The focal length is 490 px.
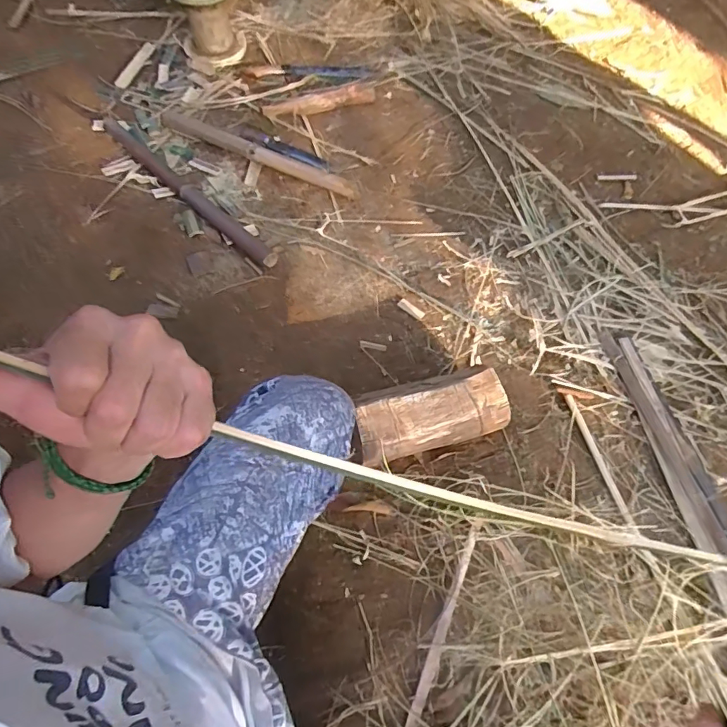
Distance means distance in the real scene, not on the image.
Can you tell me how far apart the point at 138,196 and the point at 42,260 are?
274 mm

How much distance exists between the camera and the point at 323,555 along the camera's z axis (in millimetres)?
849

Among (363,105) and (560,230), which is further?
(363,105)

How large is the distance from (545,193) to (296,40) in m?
0.997

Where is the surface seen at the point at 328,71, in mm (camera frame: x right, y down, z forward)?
(-106, -895, 1511)

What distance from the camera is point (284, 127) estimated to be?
140.2 centimetres

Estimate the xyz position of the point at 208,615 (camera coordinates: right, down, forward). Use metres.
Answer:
(-0.166, 0.270, 0.527)

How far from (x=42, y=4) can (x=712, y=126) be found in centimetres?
220.1

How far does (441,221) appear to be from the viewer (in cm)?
127.1

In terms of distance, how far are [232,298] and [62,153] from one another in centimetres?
69.3

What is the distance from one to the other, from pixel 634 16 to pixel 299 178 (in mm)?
1546

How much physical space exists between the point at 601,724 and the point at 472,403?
517 millimetres

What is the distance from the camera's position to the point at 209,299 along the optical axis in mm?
1096

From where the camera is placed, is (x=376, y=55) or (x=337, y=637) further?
(x=376, y=55)

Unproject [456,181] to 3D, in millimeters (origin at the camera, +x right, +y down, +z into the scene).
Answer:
(255, -500, 1352)

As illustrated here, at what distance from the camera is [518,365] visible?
3.513ft

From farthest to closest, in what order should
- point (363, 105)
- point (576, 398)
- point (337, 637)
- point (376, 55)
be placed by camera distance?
point (376, 55) > point (363, 105) > point (576, 398) > point (337, 637)

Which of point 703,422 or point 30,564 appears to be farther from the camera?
point 703,422

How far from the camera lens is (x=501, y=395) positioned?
906 mm

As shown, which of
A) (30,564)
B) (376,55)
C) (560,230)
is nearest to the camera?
(30,564)

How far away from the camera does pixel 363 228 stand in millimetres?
1244

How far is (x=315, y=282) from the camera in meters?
1.139

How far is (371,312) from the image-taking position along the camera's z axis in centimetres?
111.6
